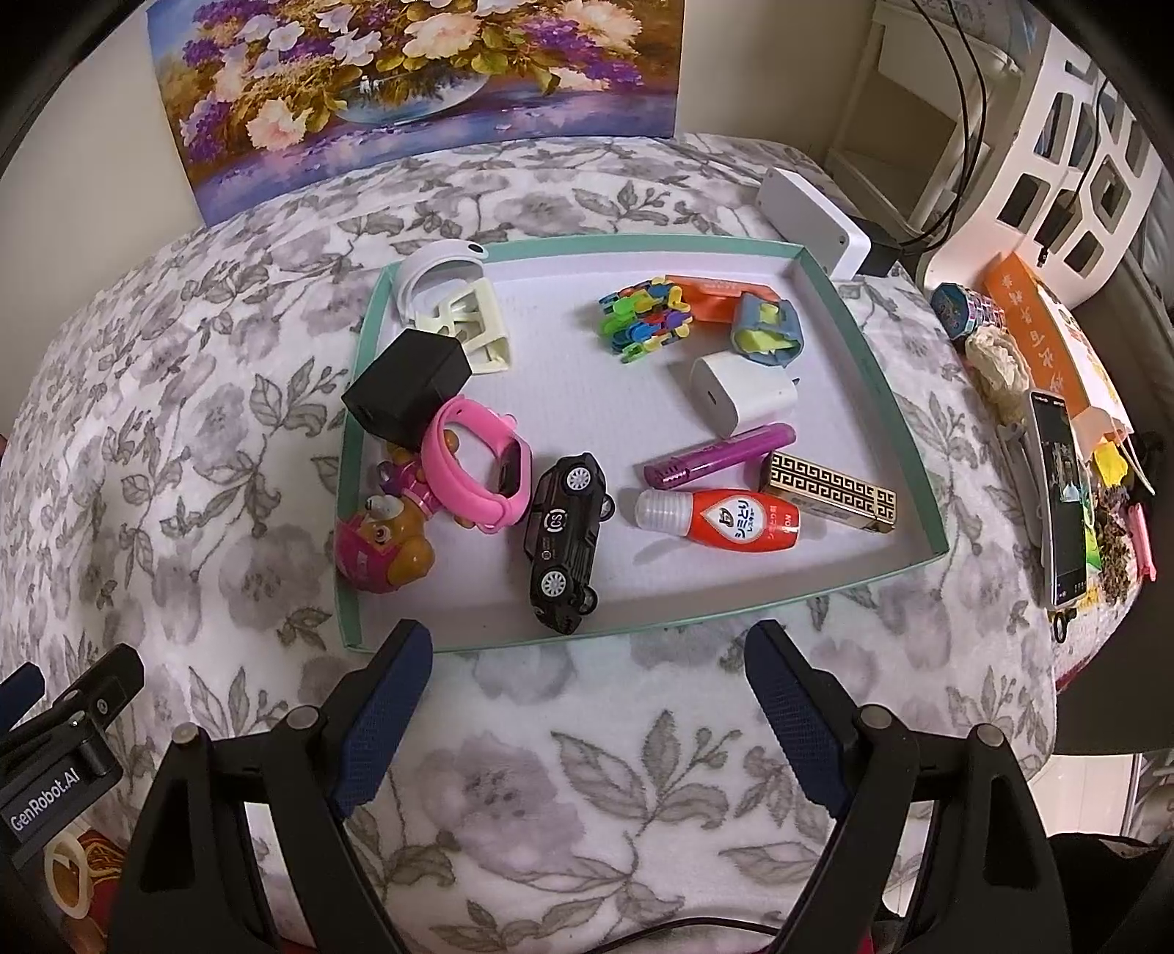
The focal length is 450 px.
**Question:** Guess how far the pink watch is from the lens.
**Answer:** Around 6.7 in

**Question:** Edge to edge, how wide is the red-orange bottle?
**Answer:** Around 1.0 in

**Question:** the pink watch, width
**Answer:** Around 1.9 in

